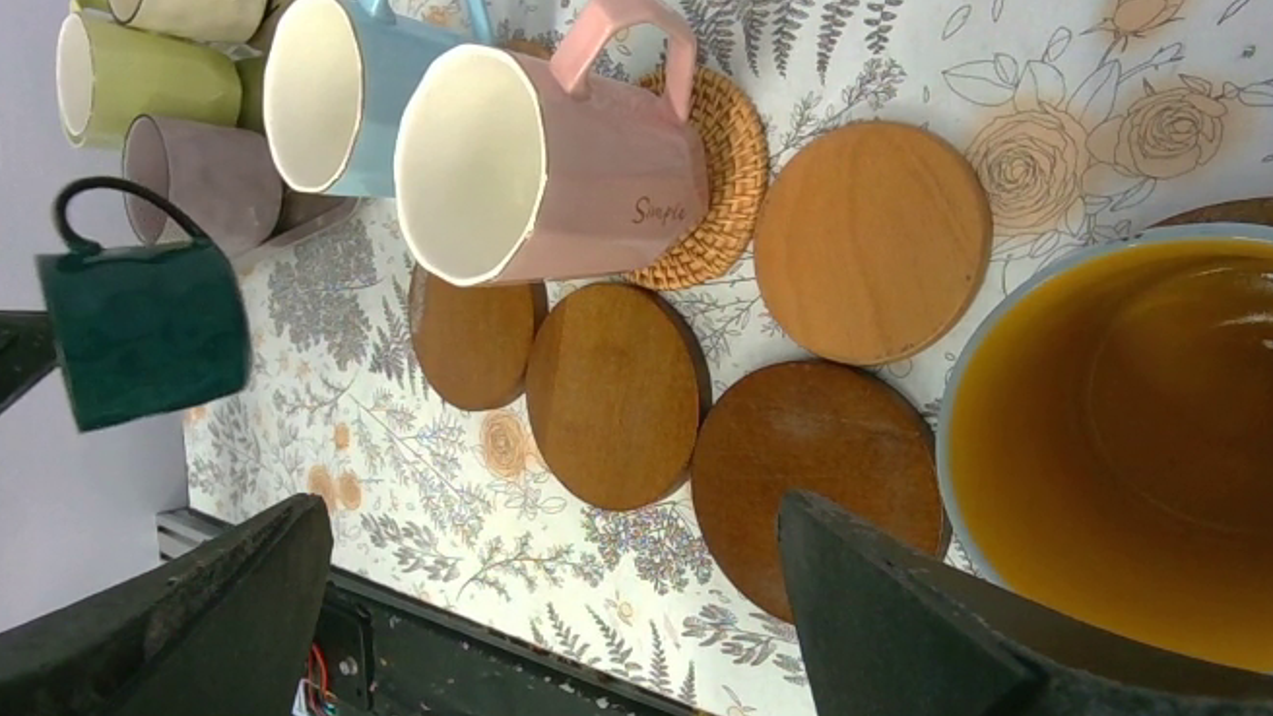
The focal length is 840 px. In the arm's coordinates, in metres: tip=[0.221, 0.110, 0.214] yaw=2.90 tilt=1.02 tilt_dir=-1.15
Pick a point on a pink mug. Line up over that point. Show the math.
Pink mug: pixel (552, 175)
Where the gripper would land: (978, 392)
Offset right in the picture ≈ -0.094 m
Offset up in the picture ≈ 0.073 m
Picture right, in the arm's axes = (cos(yaw), sin(yaw)) = (cos(2.90), sin(2.90)) = (-0.971, 0.239)
Picture up, in the arm's axes = (-sin(yaw), cos(yaw)) = (-0.239, -0.971)
Move = offset right × picture right + offset up × picture up = -0.094 × (-0.971, 0.239) + 0.073 × (-0.239, -0.971) = (0.074, -0.093) m
Goal = tip + move = (0.221, 0.110) + (0.074, -0.093) = (0.295, 0.017) m
Distance to move = √(0.074² + (-0.093)²) = 0.119 m
Lined up already (within 0.02 m)? 0.119 ≥ 0.02, so no
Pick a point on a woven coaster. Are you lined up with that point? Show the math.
Woven coaster: pixel (701, 257)
Where the gripper would land: (978, 392)
Offset right in the picture ≈ -0.115 m
Offset up in the picture ≈ 0.049 m
Picture right, in the arm's axes = (cos(yaw), sin(yaw)) = (cos(2.90), sin(2.90)) = (-0.971, 0.239)
Picture up, in the arm's axes = (-sin(yaw), cos(yaw)) = (-0.239, -0.971)
Move = offset right × picture right + offset up × picture up = -0.115 × (-0.971, 0.239) + 0.049 × (-0.239, -0.971) = (0.100, -0.075) m
Goal = tip + move = (0.221, 0.110) + (0.100, -0.075) = (0.321, 0.035) m
Distance to move = √(0.100² + (-0.075)²) = 0.125 m
Lined up (within 0.02 m)? 0.125 ≥ 0.02, so no
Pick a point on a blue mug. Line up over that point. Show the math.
Blue mug: pixel (352, 53)
Where the gripper would land: (978, 392)
Offset right in the picture ≈ -0.222 m
Offset up in the picture ≈ 0.136 m
Picture right, in the arm's axes = (cos(yaw), sin(yaw)) = (cos(2.90), sin(2.90)) = (-0.971, 0.239)
Picture up, in the arm's axes = (-sin(yaw), cos(yaw)) = (-0.239, -0.971)
Move = offset right × picture right + offset up × picture up = -0.222 × (-0.971, 0.239) + 0.136 × (-0.239, -0.971) = (0.183, -0.185) m
Goal = tip + move = (0.221, 0.110) + (0.183, -0.185) = (0.404, -0.075) m
Distance to move = √(0.183² + (-0.185)²) = 0.260 m
Lined up already (within 0.02 m)? 0.260 ≥ 0.02, so no
